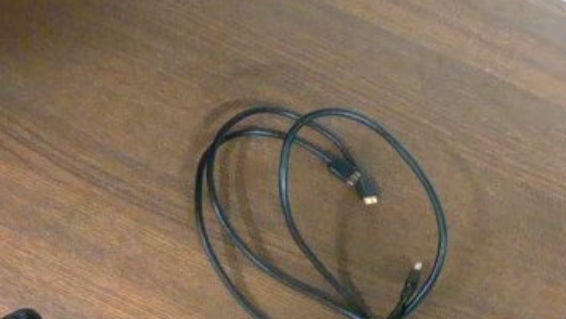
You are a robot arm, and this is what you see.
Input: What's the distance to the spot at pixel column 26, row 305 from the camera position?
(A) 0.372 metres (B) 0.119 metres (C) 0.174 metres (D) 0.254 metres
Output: A
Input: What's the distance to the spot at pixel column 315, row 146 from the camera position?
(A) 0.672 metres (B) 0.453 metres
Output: B
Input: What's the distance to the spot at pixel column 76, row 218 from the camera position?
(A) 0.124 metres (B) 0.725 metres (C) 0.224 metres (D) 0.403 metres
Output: D
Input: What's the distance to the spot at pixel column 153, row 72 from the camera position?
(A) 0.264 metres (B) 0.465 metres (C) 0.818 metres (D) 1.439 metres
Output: B
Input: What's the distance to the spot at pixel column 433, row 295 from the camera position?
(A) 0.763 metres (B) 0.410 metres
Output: B
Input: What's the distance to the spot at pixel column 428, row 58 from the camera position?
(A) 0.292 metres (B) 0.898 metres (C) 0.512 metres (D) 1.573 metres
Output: C
